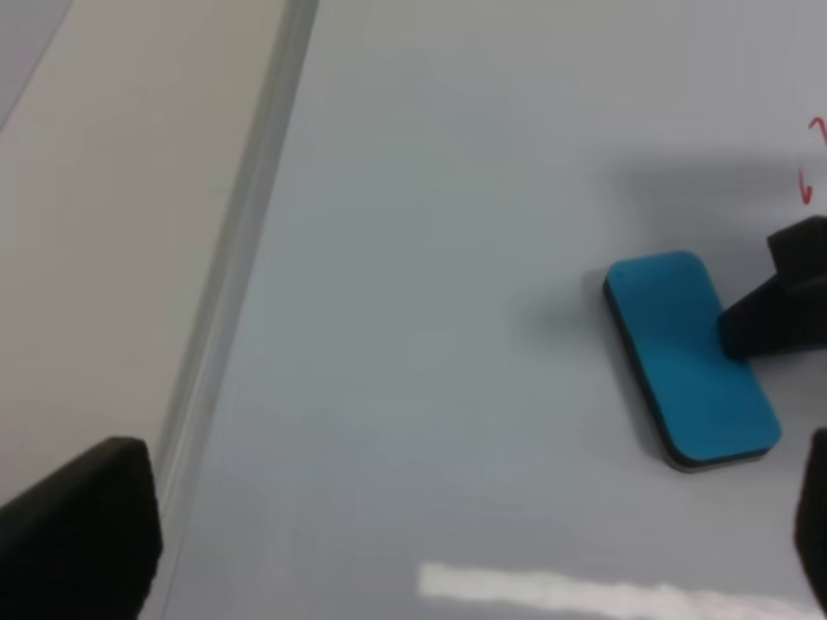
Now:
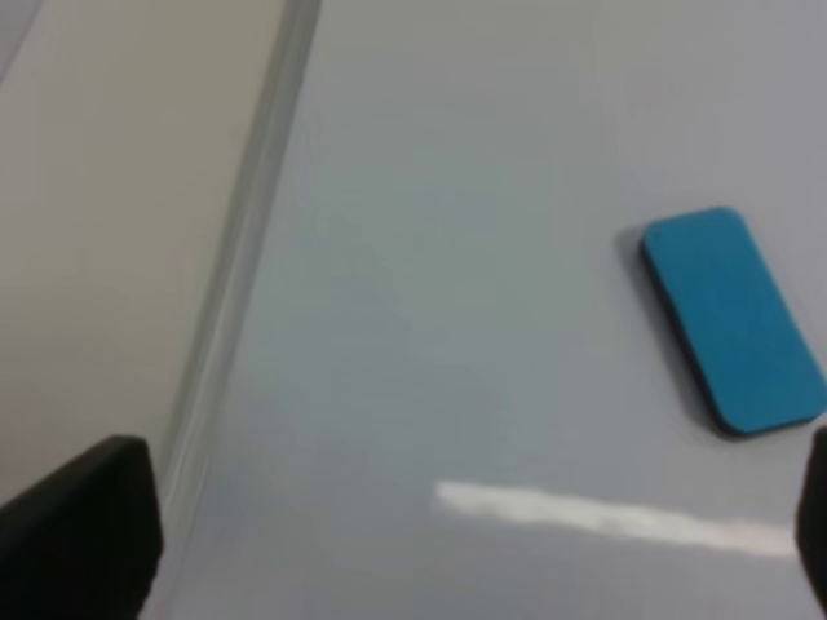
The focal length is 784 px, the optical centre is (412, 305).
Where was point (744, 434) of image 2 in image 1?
[698, 464]
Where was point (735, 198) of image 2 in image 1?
[693, 244]
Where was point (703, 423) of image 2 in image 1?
[659, 456]
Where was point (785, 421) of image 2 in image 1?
[736, 453]
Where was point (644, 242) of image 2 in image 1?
[607, 281]
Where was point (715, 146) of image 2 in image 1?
[675, 196]
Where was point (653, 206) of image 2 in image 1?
[616, 249]
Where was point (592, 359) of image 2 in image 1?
[556, 391]
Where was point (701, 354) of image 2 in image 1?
[658, 387]
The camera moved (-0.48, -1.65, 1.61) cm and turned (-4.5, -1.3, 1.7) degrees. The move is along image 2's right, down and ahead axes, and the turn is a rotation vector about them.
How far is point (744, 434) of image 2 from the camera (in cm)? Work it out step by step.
In image 1: (698, 464)
Lens distortion: small
Corrected for the turn = (698, 464) rotated by (4.5, 1.3, -1.7) degrees = (718, 393)
Parallax in y = 393 − 434 = -41 px
Pixels from centre = 393 − 305 = 88 px
Depth = (focal length × move down − pixels from centre × move ahead) / parallax = (784 × (-1.65) − 88 × 1.61) / (-41) = (-1293.6 − 141.68) / (-41) = -1435.28 / (-41) = 35.0 cm
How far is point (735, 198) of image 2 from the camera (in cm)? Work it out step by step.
In image 1: (693, 244)
Lens distortion: small
Corrected for the turn = (693, 244) rotated by (4.5, 1.3, -1.7) degrees = (713, 172)
Parallax in y = 172 − 198 = -26 px
Pixels from centre = 172 − 305 = -133 px
Depth = (focal length × move down − pixels from centre × move ahead) / parallax = (784 × (-1.65) − (-133) × 1.61) / (-26) = (-1293.6 − (-214.13)) / (-26) = -1079.47 / (-26) = 41.5 cm
